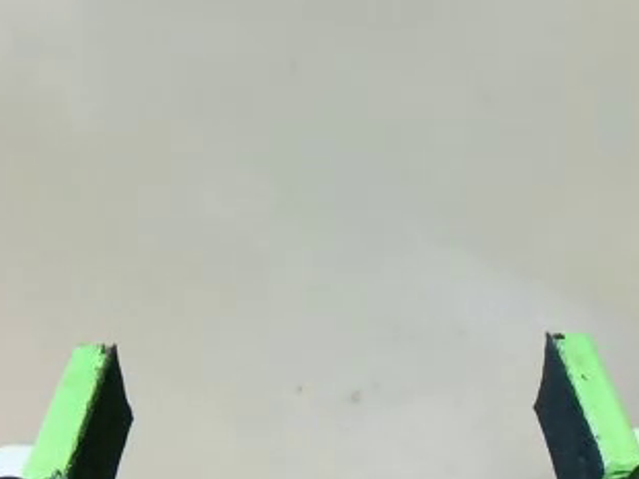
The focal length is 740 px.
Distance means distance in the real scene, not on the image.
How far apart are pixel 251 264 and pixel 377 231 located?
65 millimetres

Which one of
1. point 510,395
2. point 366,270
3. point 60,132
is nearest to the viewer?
point 510,395

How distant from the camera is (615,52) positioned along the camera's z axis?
1.247 feet

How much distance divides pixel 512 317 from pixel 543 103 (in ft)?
0.388

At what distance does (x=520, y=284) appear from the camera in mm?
340

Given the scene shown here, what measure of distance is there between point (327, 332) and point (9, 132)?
252 millimetres

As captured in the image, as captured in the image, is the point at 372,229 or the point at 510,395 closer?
the point at 510,395

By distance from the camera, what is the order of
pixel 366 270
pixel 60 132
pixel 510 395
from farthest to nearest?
pixel 60 132 → pixel 366 270 → pixel 510 395

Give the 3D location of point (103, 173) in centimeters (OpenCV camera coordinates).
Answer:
(-12.4, -3.7, 41.9)

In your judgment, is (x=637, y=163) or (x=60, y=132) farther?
(x=60, y=132)

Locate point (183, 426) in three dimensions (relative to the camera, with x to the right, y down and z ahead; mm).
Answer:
(-64, 90, 346)

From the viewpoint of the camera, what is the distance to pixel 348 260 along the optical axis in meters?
0.365

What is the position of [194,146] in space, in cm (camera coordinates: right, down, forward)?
(-7.0, -5.1, 41.3)

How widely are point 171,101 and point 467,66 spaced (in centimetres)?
17.3

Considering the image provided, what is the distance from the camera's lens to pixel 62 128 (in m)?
0.441

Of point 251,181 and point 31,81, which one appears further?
point 31,81

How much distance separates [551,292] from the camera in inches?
13.21

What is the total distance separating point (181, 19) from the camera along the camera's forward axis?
0.458 metres

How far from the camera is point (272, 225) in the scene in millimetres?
382

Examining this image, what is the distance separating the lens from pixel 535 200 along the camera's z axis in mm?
357

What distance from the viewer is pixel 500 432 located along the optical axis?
12.38 inches

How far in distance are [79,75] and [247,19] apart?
11.6 cm

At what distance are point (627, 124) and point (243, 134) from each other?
0.680 feet
